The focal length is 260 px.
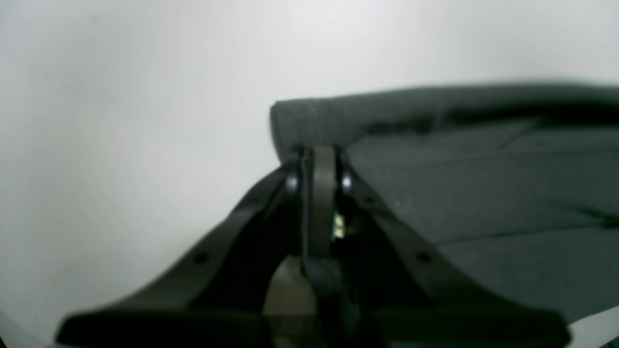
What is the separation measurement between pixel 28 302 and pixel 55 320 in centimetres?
1.9

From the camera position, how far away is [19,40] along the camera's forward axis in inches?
4.41

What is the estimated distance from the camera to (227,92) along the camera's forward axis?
5.01 inches

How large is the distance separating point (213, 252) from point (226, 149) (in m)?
0.077

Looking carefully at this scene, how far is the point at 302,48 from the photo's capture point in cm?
12.6

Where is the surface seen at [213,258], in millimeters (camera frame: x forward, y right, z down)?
(64, -25, 20)

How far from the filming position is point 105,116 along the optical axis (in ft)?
0.417

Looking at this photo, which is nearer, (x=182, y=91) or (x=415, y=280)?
(x=415, y=280)

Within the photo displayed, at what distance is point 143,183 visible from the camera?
0.136 meters

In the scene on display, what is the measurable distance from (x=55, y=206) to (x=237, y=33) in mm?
134

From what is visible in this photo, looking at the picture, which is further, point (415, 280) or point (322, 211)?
point (322, 211)

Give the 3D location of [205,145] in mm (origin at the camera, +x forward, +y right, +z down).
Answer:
(132, -55, -16)

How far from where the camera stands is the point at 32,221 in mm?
142

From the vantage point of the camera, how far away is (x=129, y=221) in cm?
14.3

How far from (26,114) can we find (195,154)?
8.1cm

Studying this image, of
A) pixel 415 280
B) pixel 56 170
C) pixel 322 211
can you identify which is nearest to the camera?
pixel 415 280

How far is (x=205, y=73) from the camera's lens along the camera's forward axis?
0.408ft

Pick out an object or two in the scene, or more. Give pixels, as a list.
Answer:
- T-shirt [484,183]
